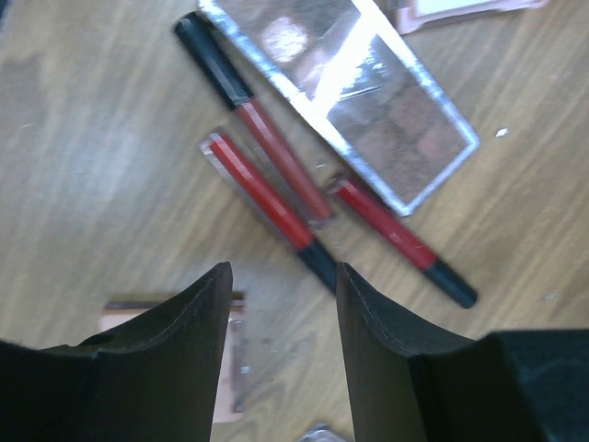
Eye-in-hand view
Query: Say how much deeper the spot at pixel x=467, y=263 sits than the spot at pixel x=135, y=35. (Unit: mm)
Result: 55
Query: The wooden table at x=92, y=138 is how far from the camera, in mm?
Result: 154
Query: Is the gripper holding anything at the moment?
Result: No, nothing
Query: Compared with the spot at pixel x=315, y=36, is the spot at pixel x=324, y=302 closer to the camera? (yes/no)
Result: no
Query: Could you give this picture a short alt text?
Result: Black gripper above items on a wooden surface
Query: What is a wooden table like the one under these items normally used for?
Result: Putting things on
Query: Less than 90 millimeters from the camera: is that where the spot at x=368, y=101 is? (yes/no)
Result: no
